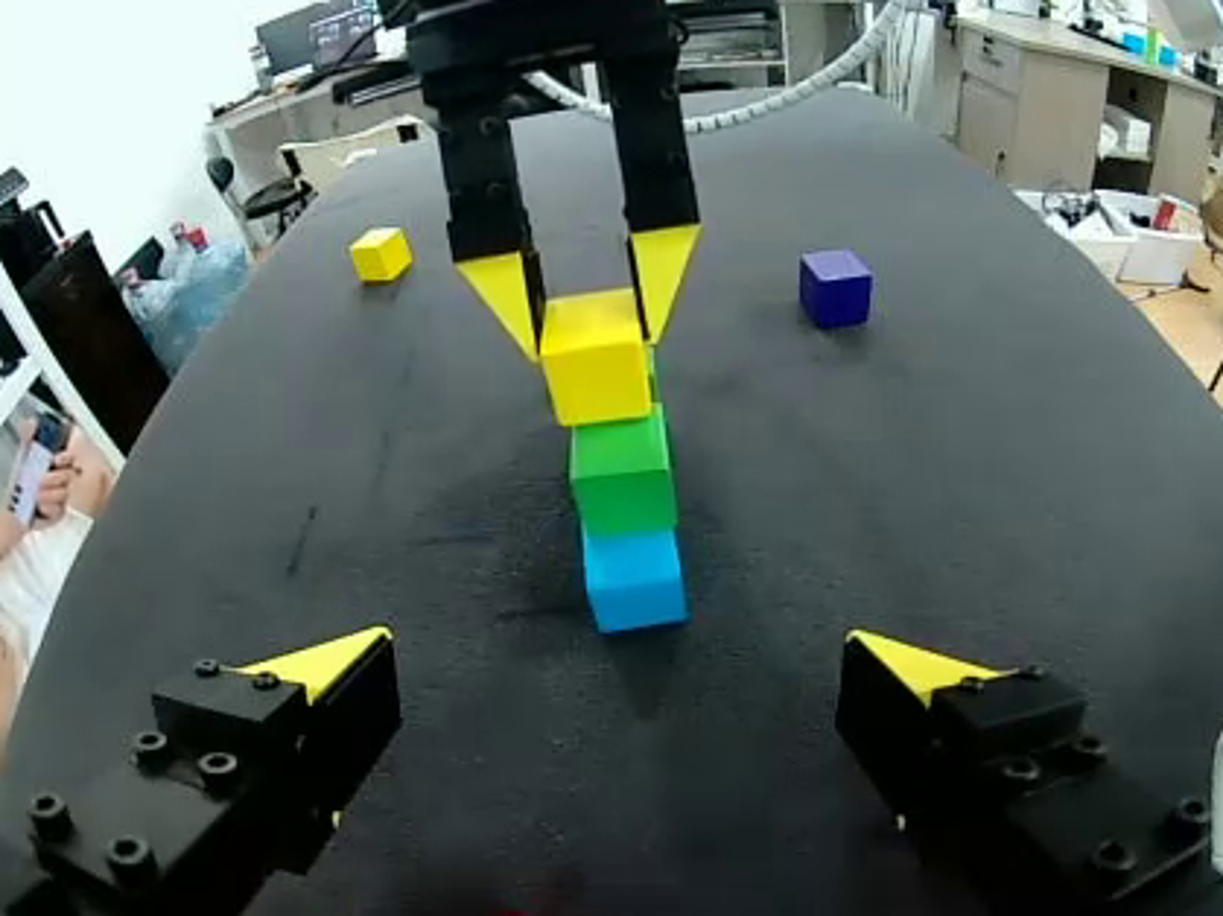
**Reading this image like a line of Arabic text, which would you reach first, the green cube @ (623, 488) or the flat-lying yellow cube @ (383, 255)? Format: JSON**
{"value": "the green cube"}

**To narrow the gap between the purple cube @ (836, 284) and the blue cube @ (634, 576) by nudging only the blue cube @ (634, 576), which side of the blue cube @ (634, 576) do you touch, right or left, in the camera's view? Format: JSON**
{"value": "left"}

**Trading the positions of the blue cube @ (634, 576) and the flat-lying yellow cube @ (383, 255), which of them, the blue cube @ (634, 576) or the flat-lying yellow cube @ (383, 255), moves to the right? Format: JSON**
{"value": "the flat-lying yellow cube"}

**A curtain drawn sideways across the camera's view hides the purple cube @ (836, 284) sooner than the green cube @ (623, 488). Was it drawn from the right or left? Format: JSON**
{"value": "right"}

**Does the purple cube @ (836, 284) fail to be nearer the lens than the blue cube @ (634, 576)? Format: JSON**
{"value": "yes"}

